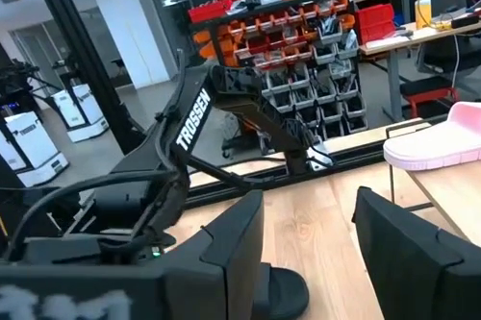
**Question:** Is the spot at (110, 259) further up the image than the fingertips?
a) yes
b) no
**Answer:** b

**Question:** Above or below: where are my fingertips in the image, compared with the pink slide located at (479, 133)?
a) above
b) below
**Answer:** b

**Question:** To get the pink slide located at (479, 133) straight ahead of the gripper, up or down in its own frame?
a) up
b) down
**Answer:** b

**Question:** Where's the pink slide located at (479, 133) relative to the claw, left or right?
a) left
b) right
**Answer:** b

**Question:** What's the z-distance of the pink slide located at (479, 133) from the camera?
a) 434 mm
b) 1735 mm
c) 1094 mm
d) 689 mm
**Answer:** a

